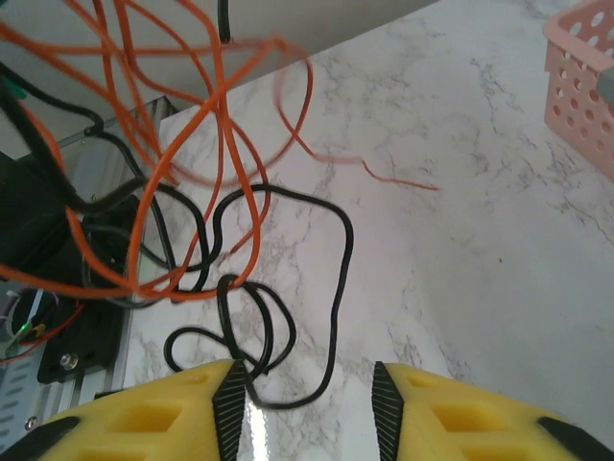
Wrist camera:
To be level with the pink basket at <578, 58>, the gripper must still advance 174mm.
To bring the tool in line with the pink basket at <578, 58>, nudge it right.
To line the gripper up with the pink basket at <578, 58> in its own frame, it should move 157mm to the right and 69mm up.
